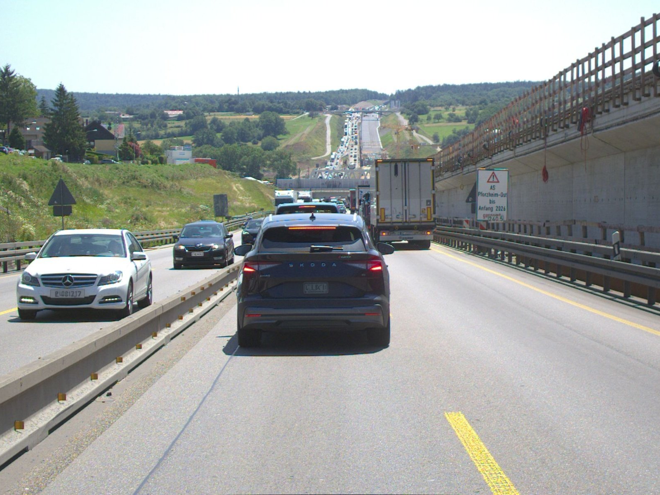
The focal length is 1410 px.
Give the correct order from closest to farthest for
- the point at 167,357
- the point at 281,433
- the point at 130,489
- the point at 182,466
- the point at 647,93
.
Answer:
the point at 130,489, the point at 182,466, the point at 281,433, the point at 167,357, the point at 647,93

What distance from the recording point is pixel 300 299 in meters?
15.7

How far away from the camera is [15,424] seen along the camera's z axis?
9181 millimetres

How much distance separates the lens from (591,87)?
45.1m

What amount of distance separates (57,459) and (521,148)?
5780cm

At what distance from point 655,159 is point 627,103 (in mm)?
2737

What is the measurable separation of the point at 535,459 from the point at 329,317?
6.82 metres

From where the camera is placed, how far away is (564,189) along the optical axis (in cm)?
5895

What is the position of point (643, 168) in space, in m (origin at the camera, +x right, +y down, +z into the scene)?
(9.44, -2.36, 42.55)

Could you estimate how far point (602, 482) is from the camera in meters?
8.28

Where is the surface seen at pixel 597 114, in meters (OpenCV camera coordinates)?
(8.12, -4.03, 42.94)

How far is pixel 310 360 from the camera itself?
49.7 feet

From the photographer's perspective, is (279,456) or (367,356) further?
(367,356)

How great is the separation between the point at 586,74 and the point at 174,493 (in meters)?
39.9

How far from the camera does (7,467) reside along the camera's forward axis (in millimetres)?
8602

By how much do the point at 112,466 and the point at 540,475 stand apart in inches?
103

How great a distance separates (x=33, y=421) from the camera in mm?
9657

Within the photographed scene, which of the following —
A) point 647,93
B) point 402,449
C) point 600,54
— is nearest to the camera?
point 402,449

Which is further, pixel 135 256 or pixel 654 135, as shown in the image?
pixel 654 135

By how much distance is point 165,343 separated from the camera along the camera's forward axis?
16.4 meters

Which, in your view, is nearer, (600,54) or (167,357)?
(167,357)

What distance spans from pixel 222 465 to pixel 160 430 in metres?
1.65

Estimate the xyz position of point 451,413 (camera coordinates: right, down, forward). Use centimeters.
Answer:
(95, 129, 1109)
